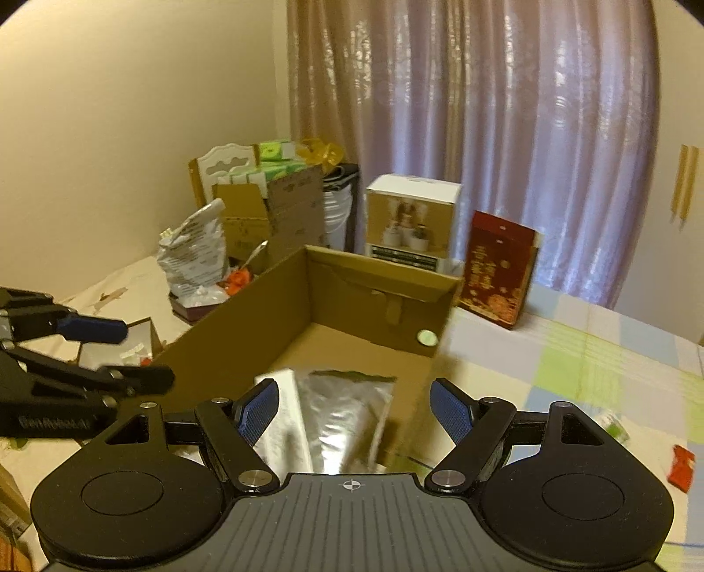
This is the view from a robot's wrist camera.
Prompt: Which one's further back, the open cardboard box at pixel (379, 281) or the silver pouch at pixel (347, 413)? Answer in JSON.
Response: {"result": "open cardboard box"}

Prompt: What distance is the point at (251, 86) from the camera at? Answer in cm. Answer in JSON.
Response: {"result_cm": 150}

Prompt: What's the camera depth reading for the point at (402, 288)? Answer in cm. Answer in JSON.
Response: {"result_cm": 38}

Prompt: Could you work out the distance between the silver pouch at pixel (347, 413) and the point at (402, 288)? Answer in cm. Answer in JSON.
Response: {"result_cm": 17}

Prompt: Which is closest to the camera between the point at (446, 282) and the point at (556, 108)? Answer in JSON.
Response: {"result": "point at (446, 282)"}

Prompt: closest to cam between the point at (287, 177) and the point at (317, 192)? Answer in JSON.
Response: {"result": "point at (287, 177)"}

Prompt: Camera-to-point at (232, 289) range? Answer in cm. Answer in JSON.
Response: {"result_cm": 101}

